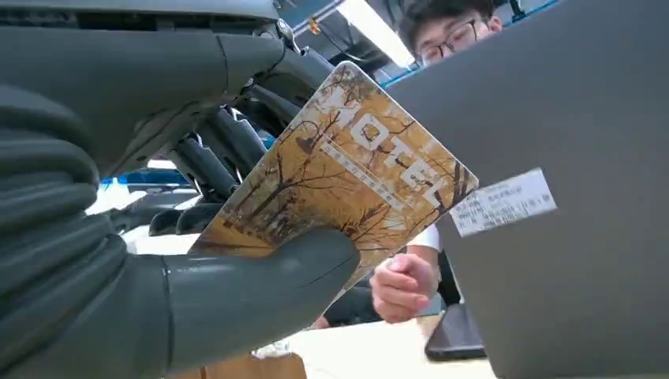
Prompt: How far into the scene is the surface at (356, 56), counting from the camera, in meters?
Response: 3.509 meters

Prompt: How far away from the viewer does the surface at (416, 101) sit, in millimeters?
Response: 228 millimeters

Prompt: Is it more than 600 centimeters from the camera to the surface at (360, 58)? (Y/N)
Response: N

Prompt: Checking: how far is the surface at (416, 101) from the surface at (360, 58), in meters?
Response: 3.598 meters

